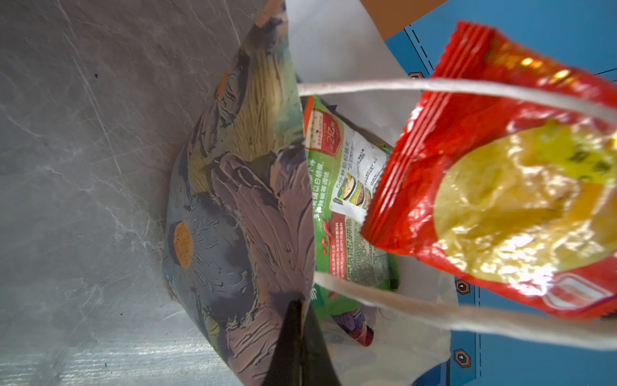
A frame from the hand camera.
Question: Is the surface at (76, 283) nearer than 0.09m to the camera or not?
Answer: no

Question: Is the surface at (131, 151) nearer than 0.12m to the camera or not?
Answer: no

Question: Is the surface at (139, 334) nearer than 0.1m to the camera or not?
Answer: no

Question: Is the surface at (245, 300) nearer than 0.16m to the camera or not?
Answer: yes

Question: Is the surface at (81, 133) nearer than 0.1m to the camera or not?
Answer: no

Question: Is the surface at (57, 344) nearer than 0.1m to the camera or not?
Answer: no

